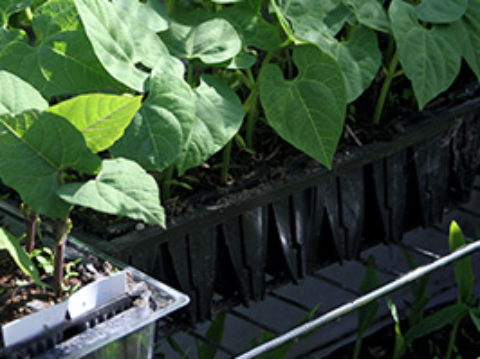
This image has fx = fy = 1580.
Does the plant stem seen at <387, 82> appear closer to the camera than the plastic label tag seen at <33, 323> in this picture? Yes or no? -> No
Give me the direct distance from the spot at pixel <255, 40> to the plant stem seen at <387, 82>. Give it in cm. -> ~16.7 cm
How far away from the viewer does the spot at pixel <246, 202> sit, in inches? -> ~46.1 in
